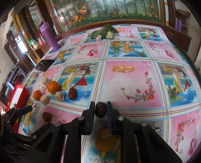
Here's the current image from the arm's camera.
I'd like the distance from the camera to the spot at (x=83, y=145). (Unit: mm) I'd say 98 mm.
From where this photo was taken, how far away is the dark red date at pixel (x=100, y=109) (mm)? Around 114 mm.
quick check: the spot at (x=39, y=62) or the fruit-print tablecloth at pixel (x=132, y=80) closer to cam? It's the fruit-print tablecloth at pixel (x=132, y=80).
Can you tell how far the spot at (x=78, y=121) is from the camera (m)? Around 0.071 m.
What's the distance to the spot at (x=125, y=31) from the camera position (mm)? Estimated at 323 mm.
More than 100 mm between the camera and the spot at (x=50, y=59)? Yep.
